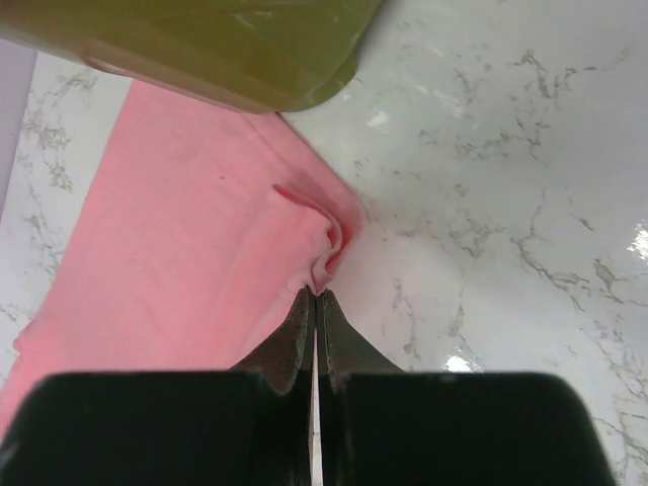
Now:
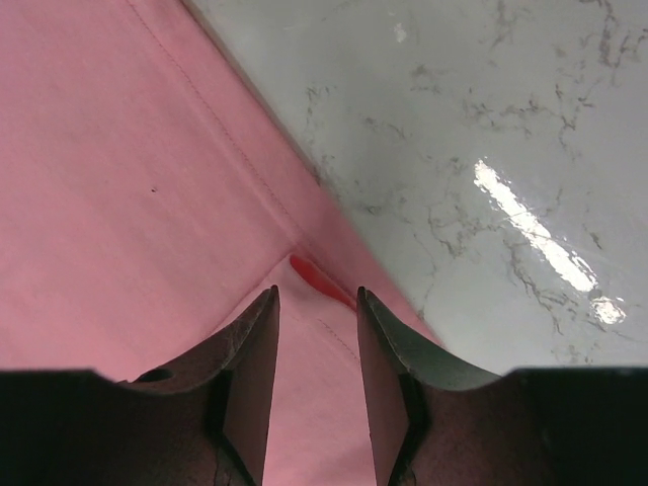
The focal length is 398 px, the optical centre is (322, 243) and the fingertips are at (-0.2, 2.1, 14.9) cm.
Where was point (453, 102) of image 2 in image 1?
[448, 148]
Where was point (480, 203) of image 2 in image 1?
[484, 213]
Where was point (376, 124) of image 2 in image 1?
[400, 174]
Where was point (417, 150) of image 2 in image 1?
[431, 184]
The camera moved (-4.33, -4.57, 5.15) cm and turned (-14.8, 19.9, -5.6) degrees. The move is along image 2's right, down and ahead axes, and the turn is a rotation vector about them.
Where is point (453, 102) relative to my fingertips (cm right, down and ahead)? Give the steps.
In image 1: (448, 148)
Lens distortion: small
Without the rotation = (448, 148) rotated by (14.8, -19.9, 5.6) degrees = (324, 44)
Disparity in x = 324 - 453 = -129 px
Pixels from centre = 324 - 322 = 2 px
Depth = (focal length × move right - pixels from centre × move ahead) / disparity = (398 × (-4.33) - 2 × 5.15) / (-129) = (-1723.34 - 10.3) / (-129) = -1733.64 / (-129) = 13.4 cm
Right of the camera = (x - centre x) × depth / focal length = (453 - 322) × 13.4 / 398 = 4.4 cm
Down from the camera = (y - centre y) × depth / focal length = (102 - 243) × 13.4 / 398 = -4.7 cm
From the fingertips = (right, down, depth) - fingertips = (4.4, -4.7, 13.4) - (-0.2, 2.1, 14.9) = (4.6, -6.8, -1.5) cm
Is that point where the fingertips would close? no
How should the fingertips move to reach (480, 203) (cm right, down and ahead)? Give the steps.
In image 1: (484, 213)
Lens distortion: small
Without the rotation = (484, 213) rotated by (14.8, -19.9, 5.6) degrees = (348, 120)
Disparity in x = 348 - 480 = -132 px
Pixels from centre = 348 - 322 = 26 px
Depth = (focal length × move right - pixels from centre × move ahead) / disparity = (398 × (-4.33) - 26 × 5.15) / (-132) = (-1723.34 - 133.9) / (-132) = -1857.24 / (-132) = 14.1 cm
Right of the camera = (x - centre x) × depth / focal length = (480 - 322) × 14.1 / 398 = 5.6 cm
Down from the camera = (y - centre y) × depth / focal length = (203 - 243) × 14.1 / 398 = -1.4 cm
From the fingertips = (right, down, depth) - fingertips = (5.6, -1.4, 14.1) - (-0.2, 2.1, 14.9) = (5.8, -3.5, -0.8) cm
Is that point where the fingertips would close? no
